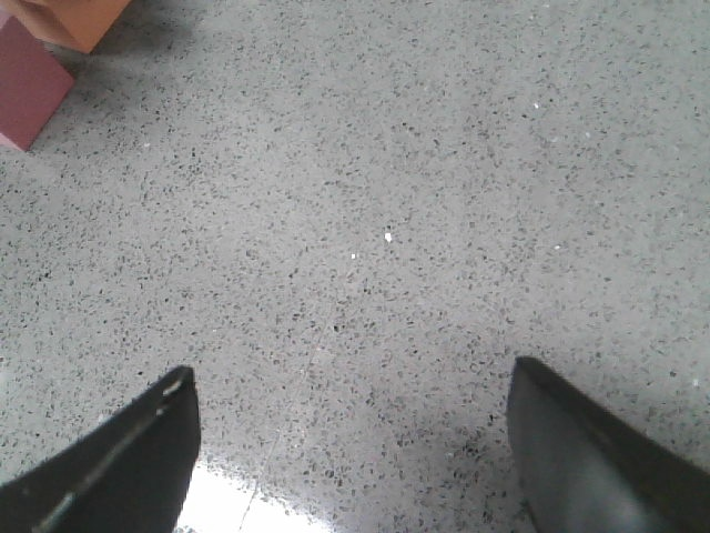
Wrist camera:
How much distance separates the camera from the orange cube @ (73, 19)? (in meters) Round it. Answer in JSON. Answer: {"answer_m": 0.36}
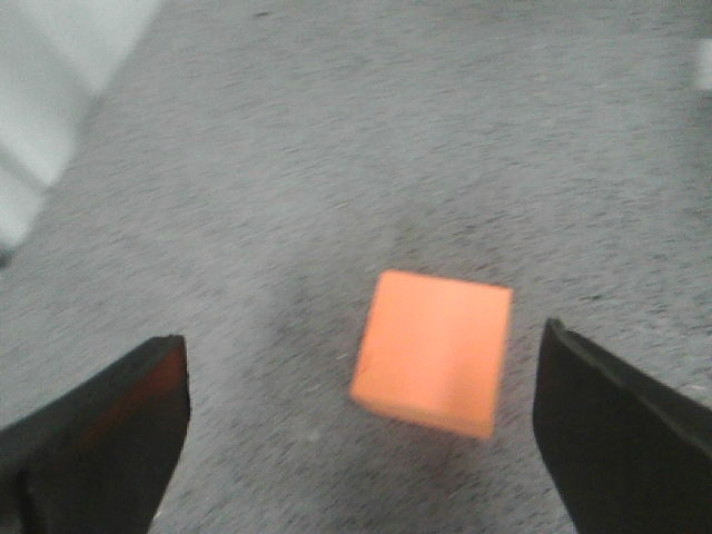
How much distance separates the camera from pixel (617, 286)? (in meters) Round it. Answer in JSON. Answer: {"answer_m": 0.29}
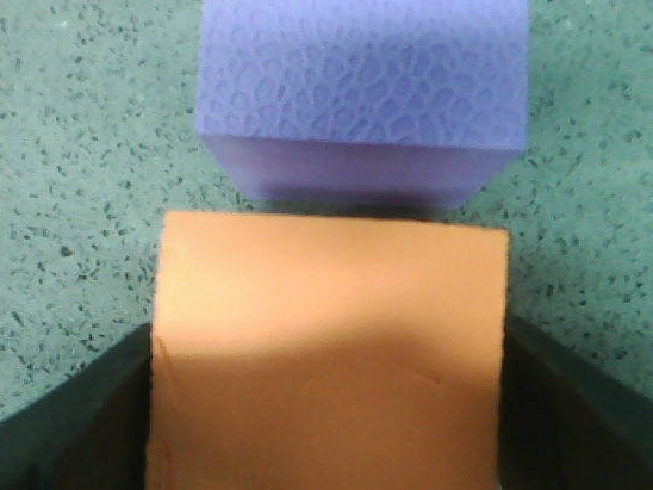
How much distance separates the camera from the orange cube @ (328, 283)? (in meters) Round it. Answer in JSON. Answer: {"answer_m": 0.10}
